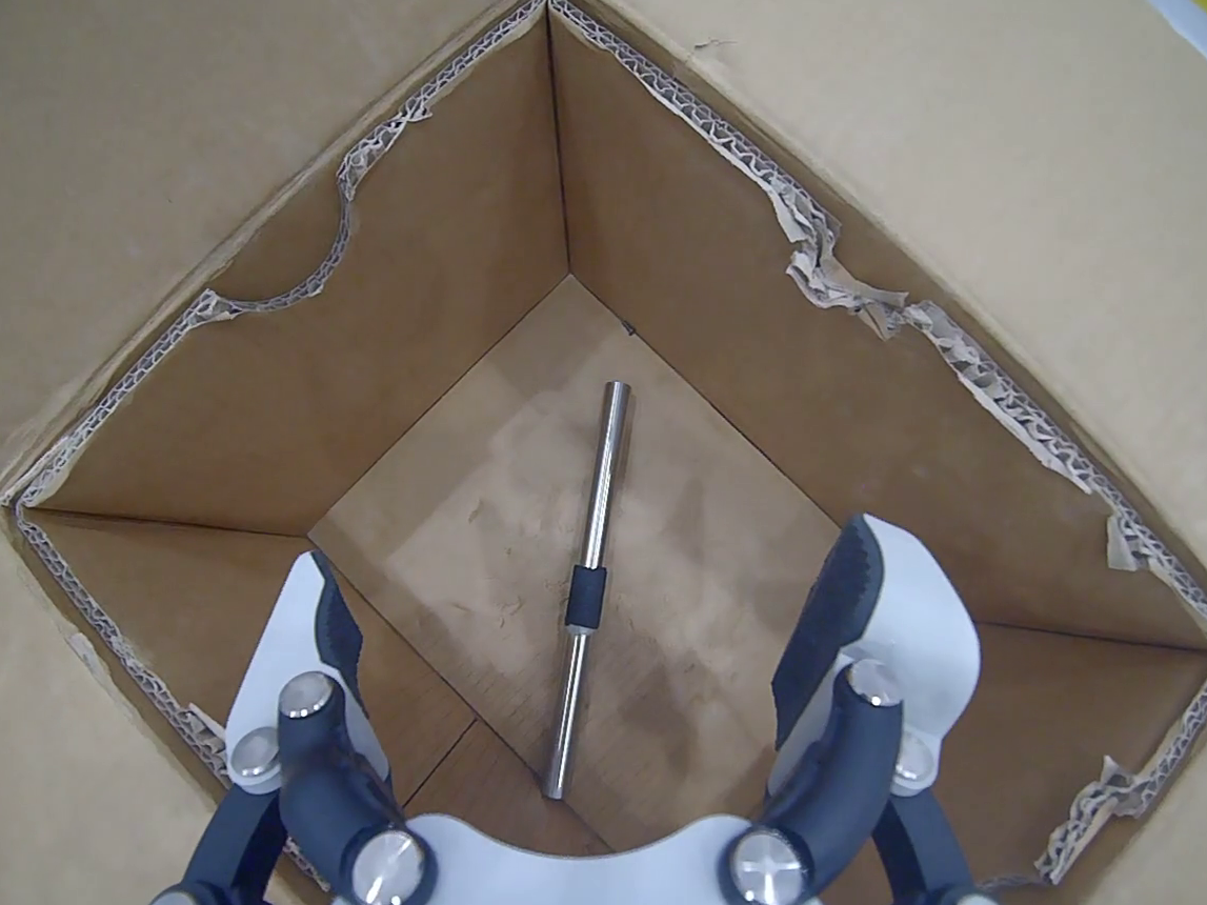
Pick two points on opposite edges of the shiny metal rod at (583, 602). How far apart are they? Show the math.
Actual span ≈ 22.9 cm
Opposite edges: (556, 799), (615, 381)
Apparent span = √((615 - 556)² + (799 - 381)²) = 422 px
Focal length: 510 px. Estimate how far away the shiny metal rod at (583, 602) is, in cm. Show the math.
Depth = focal length · actual span / apparent span = 510 · 22.9 / 422 = 27.7 cm
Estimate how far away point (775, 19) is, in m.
0.152
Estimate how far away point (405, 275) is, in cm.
20.9
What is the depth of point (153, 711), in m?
0.138
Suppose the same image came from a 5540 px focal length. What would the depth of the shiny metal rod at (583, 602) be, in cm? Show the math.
Depth = focal length · actual span / apparent span = 5540 · 22.9 / 422 = 300.6 cm
